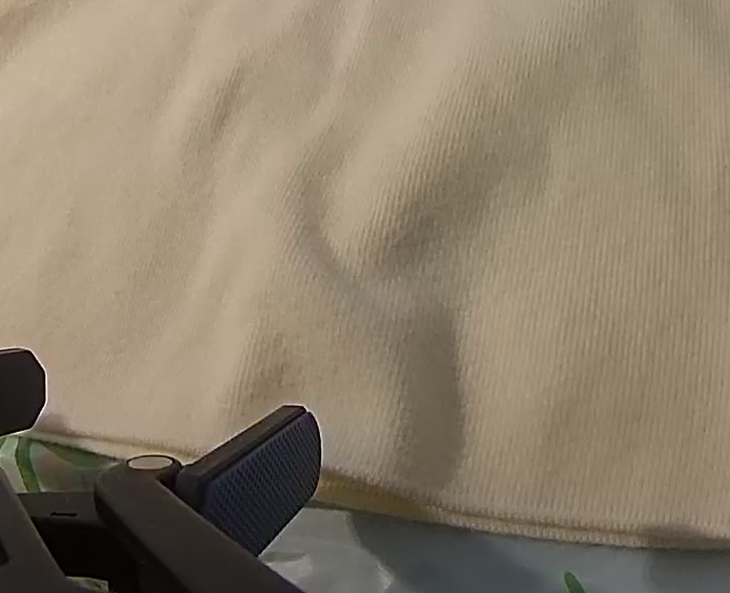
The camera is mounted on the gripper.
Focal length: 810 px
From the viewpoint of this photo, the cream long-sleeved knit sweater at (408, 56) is 28 cm away.
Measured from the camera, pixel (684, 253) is 22 cm away.
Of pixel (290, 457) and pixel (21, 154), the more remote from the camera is pixel (21, 154).
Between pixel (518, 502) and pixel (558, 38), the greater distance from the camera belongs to pixel (558, 38).
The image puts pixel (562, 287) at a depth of 23 cm.
